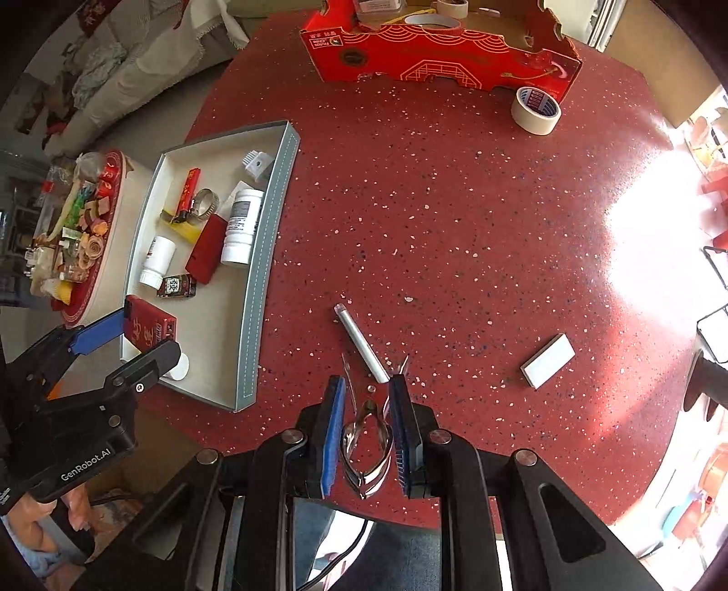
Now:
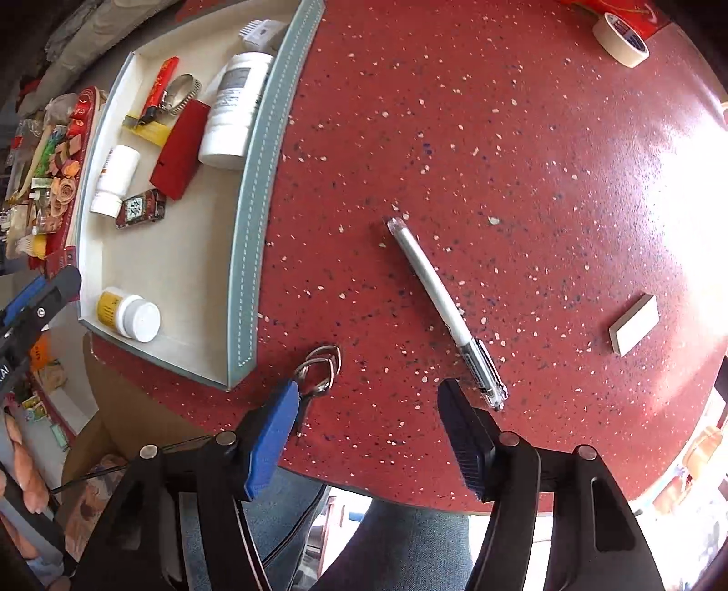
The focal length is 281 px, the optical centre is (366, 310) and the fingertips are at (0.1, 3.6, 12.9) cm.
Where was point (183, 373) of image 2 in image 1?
[203, 400]
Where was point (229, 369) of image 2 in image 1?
[236, 398]
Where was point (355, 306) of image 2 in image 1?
[319, 361]
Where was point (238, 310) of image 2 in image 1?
[245, 360]
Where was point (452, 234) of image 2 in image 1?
[380, 311]
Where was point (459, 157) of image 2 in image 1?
[384, 258]
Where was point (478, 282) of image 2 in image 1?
[400, 342]
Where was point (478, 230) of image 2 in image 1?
[398, 307]
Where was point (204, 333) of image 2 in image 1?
[220, 375]
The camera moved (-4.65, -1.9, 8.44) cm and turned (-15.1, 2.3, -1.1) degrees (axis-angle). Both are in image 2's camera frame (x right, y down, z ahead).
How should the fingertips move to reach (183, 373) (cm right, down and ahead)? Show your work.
Match in image 1: (203, 400)
Lens distortion: too large to triangulate
Estimated depth ≈ 15.5 cm
Right of the camera ≈ -12.2 cm
Down from the camera ≈ 4.2 cm
From the fingertips = (right, down, depth) - fingertips = (-12.2, 4.2, 15.5) - (0.1, 3.6, 12.9) = (-12.3, 0.6, 2.6) cm
If I closed now, would that point be between the fingertips? no
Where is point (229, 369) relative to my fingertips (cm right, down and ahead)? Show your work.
Match in image 1: (236, 398)
Lens distortion: too large to triangulate
Estimated depth ≈ 14.5 cm
Right of the camera ≈ -7.9 cm
Down from the camera ≈ 3.4 cm
From the fingertips = (right, down, depth) - fingertips = (-7.9, 3.4, 14.5) - (0.1, 3.6, 12.9) = (-8.0, -0.2, 1.6) cm
If I closed now, would that point be between the fingertips? no
